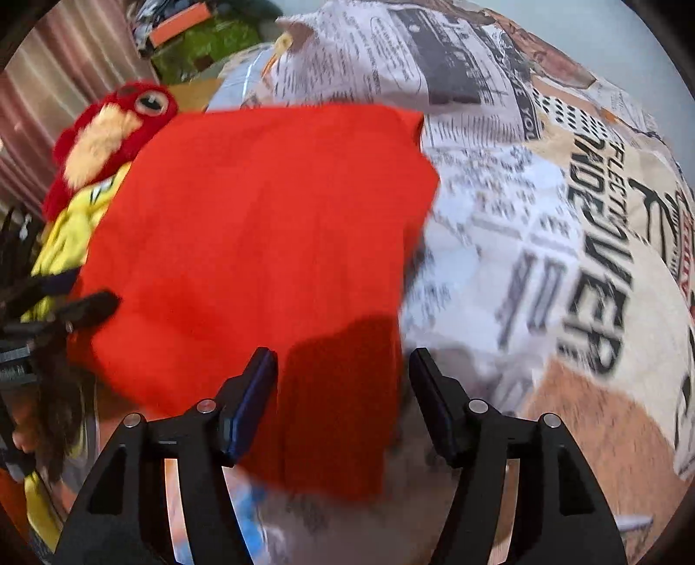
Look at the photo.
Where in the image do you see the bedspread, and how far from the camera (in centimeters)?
[565, 244], 10.9 centimetres

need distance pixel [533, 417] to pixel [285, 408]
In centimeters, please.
11.1 centimetres

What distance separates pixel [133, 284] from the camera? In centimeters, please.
14.1 centimetres

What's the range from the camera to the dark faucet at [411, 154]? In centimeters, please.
Dark faucet not visible

